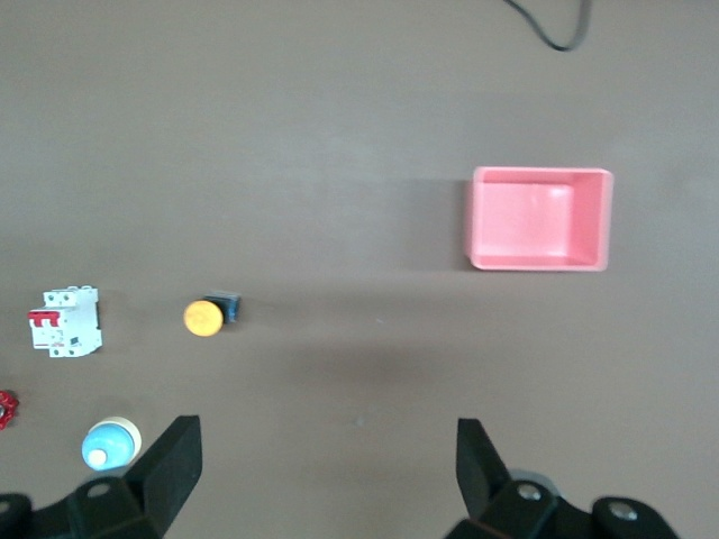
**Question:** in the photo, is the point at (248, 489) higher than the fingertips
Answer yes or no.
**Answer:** no

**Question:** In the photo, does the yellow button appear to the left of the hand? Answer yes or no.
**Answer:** yes

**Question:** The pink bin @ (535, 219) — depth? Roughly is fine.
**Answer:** about 0.53 m

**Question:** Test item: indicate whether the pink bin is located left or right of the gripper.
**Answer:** right

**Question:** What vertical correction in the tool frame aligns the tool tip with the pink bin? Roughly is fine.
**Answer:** up: 0.08 m

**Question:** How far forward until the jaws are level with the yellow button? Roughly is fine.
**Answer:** about 0.30 m

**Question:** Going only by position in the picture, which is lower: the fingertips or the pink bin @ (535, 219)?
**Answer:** the fingertips

